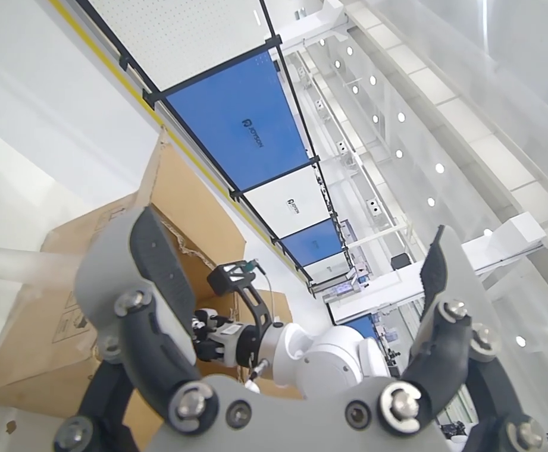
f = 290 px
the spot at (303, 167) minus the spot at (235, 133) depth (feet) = 2.0
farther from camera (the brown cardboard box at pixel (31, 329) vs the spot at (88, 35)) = spot at (88, 35)
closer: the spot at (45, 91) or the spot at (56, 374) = spot at (56, 374)
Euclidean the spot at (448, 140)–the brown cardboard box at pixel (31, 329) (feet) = 32.4
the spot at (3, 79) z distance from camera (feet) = 3.7
